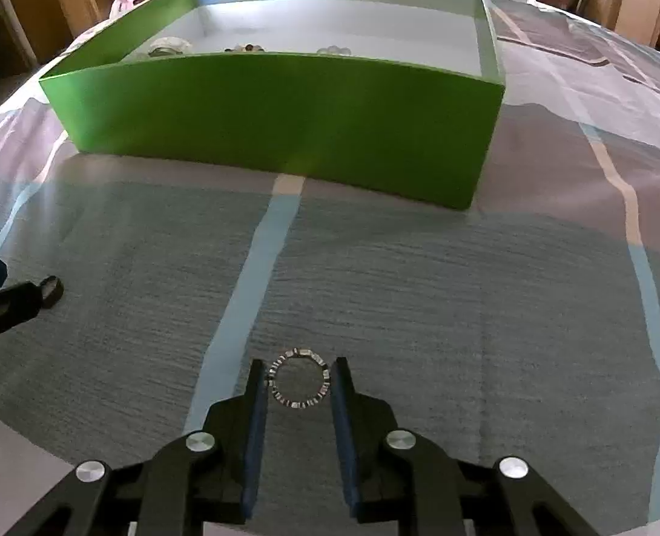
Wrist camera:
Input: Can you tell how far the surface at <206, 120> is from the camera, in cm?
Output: 17.5 centimetres.
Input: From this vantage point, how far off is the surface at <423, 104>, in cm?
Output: 13.7 centimetres.
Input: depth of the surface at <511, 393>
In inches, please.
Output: 5.1 inches.
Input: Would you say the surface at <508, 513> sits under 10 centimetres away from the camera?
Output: Yes.
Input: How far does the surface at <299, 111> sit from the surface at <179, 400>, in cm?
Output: 13.4 centimetres.
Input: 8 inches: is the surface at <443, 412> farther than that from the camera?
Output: No.
